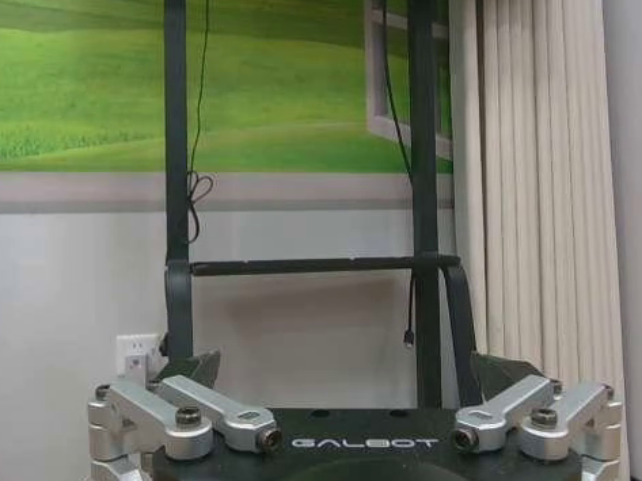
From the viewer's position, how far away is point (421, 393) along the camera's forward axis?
1147 millimetres

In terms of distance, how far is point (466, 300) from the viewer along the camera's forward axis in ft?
3.314

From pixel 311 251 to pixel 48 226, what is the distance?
542 millimetres

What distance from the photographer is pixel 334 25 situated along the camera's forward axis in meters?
1.205

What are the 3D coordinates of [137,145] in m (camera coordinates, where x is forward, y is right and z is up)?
(1.105, -0.381, 0.198)

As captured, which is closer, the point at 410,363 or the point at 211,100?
the point at 211,100

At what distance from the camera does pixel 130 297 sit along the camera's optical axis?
110.1cm

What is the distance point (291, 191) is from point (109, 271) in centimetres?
41.7

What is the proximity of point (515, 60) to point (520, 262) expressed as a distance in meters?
0.445

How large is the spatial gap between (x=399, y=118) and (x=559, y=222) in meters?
0.429

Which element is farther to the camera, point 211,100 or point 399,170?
point 399,170

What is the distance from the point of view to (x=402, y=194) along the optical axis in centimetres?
124.0

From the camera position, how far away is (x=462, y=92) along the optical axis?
117.0 cm

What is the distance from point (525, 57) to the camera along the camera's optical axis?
1.172 m

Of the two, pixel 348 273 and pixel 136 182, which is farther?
pixel 348 273

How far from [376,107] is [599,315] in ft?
2.266

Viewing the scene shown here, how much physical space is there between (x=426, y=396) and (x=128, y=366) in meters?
0.623

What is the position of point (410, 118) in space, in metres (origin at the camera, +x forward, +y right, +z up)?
(1.166, 0.196, 0.267)

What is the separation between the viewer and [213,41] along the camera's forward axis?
114.1cm

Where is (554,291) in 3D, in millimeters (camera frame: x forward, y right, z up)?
(1172, 516, -114)

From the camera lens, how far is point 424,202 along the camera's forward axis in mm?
1141
